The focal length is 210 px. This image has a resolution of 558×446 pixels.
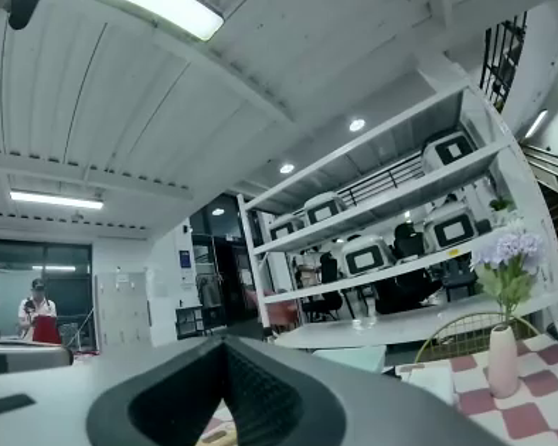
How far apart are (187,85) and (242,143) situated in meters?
1.104

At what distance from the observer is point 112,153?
6.602 feet

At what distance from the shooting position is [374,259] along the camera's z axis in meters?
1.375

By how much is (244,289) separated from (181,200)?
333.5cm

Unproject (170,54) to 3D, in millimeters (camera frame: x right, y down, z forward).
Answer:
(-794, -1395, 1343)

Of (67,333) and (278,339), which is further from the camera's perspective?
(67,333)

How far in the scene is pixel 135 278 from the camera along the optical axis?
11.370 feet

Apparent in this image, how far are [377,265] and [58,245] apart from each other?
527.7 cm

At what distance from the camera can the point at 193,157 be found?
264.4 centimetres

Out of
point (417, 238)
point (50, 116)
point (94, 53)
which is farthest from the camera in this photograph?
point (417, 238)

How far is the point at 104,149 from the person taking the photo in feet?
6.224

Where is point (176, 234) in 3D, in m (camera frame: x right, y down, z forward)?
(-2.498, 0.265, 4.829)

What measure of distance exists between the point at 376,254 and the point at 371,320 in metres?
0.658

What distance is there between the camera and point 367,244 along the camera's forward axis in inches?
56.15

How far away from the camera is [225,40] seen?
1.418 m

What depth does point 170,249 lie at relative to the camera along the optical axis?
4.553m

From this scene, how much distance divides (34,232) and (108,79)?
3.792 meters

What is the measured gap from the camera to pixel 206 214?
18.549ft

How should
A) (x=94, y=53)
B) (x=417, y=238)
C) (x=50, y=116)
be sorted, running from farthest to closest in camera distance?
(x=417, y=238) > (x=50, y=116) > (x=94, y=53)

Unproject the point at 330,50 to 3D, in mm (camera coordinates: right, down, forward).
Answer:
(558, -1618, 1775)

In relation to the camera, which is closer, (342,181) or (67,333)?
(342,181)

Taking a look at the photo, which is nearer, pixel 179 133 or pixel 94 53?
pixel 94 53

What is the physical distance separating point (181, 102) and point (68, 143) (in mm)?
1385
